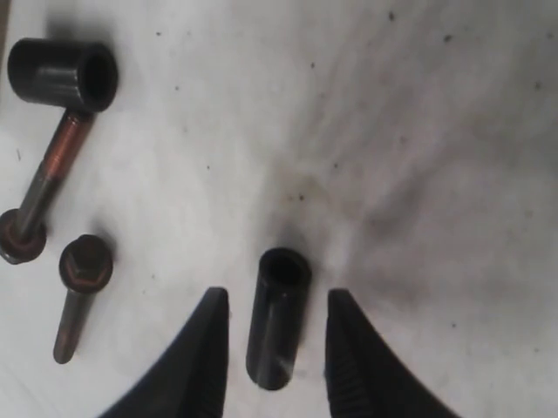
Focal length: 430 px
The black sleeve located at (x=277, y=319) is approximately 0.6 inches in width.
